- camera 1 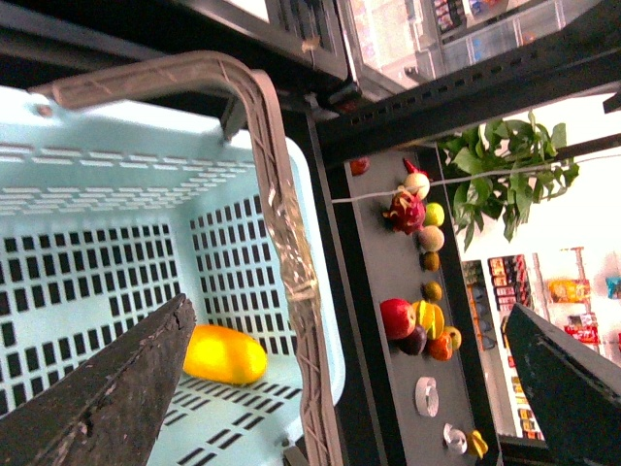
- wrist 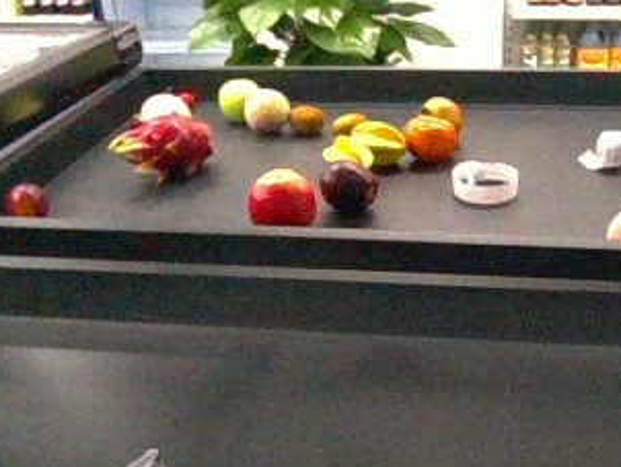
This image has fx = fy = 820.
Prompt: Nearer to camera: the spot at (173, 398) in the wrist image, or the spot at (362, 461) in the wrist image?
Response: spot at (362, 461) in the wrist image

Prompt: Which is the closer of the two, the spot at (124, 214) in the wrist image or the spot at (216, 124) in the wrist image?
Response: spot at (124, 214) in the wrist image

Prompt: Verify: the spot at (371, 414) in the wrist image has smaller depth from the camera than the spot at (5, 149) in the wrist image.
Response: yep

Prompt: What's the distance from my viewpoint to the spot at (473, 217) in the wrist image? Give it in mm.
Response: 1145

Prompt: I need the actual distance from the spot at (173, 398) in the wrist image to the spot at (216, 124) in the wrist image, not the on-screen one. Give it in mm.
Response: 797

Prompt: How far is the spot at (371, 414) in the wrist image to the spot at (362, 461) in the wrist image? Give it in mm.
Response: 66

